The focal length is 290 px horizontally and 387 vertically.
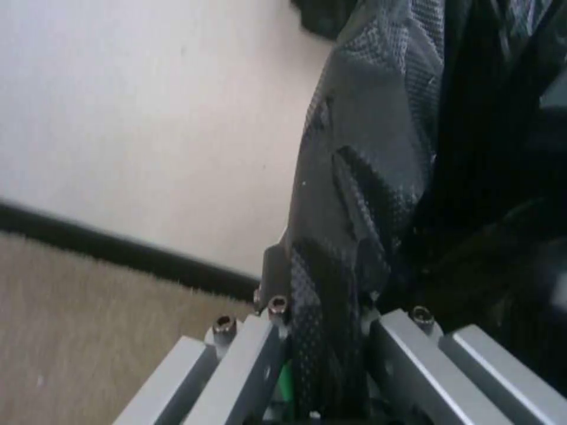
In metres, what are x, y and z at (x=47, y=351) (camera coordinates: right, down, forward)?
(-0.347, 0.150, 0.420)

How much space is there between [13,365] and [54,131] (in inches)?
9.92

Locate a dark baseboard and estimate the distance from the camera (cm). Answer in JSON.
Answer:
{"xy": [119, 250], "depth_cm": 52.3}

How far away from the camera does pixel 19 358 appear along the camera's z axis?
405 millimetres

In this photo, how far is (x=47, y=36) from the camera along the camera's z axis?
340mm

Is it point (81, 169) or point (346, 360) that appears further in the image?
point (81, 169)

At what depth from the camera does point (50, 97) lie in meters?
0.38

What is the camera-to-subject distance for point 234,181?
454 millimetres

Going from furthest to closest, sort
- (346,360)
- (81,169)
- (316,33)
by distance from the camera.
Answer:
1. (81,169)
2. (316,33)
3. (346,360)

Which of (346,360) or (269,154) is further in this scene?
(269,154)

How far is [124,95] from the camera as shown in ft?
1.26

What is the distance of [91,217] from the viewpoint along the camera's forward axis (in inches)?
19.27

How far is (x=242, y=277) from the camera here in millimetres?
560

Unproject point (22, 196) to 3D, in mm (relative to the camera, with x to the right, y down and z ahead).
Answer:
(-424, -24, 463)

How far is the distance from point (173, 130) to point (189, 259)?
20.0 cm

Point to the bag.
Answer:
[366,177]

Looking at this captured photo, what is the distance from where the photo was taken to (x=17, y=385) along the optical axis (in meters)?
0.39

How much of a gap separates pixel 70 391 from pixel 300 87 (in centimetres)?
45.1

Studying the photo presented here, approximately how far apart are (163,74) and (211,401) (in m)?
0.37
